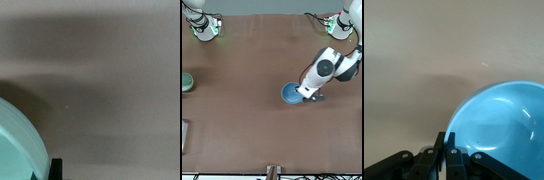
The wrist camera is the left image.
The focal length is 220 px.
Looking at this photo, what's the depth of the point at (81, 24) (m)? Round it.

Its depth is about 0.15 meters.

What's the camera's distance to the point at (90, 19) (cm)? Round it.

Looks like 15 centimeters.

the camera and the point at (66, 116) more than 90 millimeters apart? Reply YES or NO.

YES

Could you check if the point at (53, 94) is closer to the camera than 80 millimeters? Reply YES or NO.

NO

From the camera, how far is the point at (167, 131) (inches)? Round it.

I'd estimate 7 inches.

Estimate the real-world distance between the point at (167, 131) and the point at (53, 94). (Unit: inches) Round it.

I'd say 4 inches.

